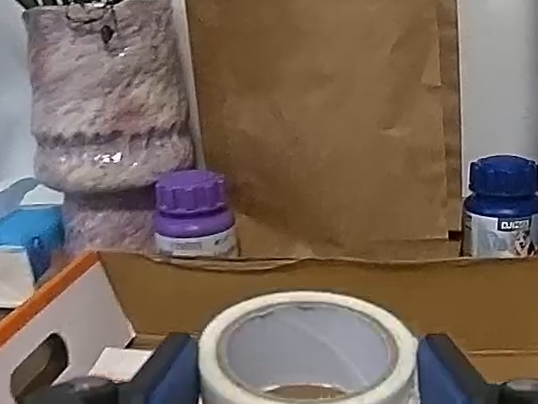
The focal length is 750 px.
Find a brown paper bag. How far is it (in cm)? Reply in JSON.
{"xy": [325, 59], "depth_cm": 54.1}
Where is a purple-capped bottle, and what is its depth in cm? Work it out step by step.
Pixel: (192, 200)
Edges: (156, 213), (232, 213)
Span in the image = 232 − 156 = 76 px
Physical span ≈ 5.7 cm
Depth = focal length × physical span ÷ span in the image = 750 × 5.7 ÷ 76 = 56.2 cm
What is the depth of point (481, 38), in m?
0.581
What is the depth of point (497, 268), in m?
0.452
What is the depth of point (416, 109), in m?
0.537
